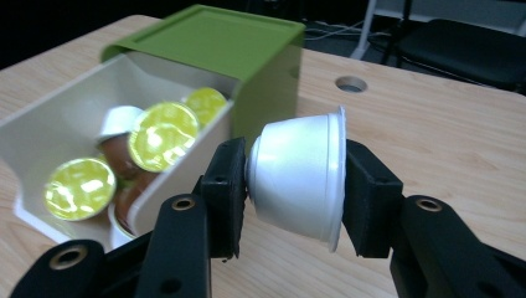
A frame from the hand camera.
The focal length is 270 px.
<question>Camera-frame coordinates of the white capsule (x right, y up, z backward), in centimeters?</question>
<answer>[1.1, -0.9, -8.5]</answer>
